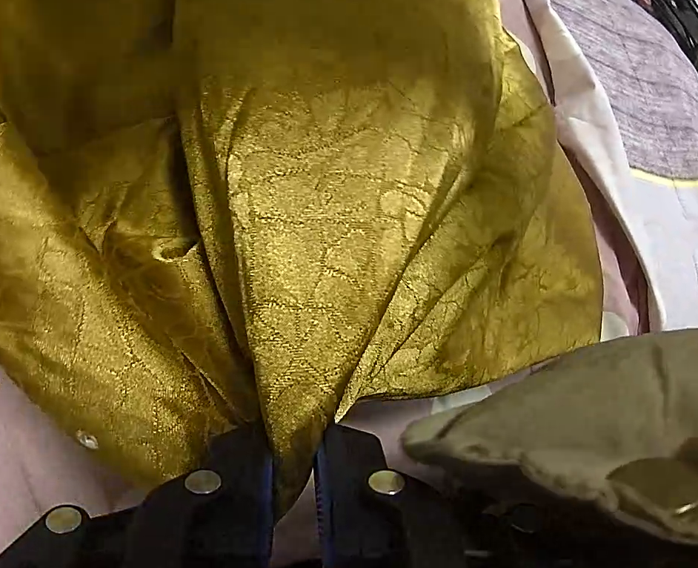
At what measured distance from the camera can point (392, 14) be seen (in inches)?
5.58

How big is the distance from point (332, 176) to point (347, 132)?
0.017 metres

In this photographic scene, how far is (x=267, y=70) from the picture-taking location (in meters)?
0.137

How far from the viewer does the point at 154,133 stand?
0.549 feet

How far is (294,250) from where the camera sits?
127 mm

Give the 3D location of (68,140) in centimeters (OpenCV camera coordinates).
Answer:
(-11.7, -6.1, 15.9)

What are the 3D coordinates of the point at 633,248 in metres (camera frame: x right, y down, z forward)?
(0.302, -0.035, 0.410)

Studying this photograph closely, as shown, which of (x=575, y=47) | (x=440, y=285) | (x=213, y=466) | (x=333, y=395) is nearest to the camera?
(x=213, y=466)

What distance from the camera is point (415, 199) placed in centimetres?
14.2

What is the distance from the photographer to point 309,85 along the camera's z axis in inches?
5.47

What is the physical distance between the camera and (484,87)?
155mm

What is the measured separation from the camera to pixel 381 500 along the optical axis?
3.07 inches

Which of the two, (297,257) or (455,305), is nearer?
(297,257)

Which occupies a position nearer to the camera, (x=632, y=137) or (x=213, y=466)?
(x=213, y=466)

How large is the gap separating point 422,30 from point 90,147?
0.466 ft

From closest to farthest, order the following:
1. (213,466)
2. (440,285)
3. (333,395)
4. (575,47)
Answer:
(213,466)
(333,395)
(440,285)
(575,47)

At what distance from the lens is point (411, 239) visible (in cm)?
13.8

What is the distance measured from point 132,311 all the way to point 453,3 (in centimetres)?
16.3

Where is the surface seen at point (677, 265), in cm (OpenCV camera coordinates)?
(40.4, -2.1, 44.9)

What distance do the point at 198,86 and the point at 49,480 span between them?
18.7 cm

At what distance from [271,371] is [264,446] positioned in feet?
0.068

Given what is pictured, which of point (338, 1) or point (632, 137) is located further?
point (632, 137)

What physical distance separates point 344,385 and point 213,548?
6.0 cm
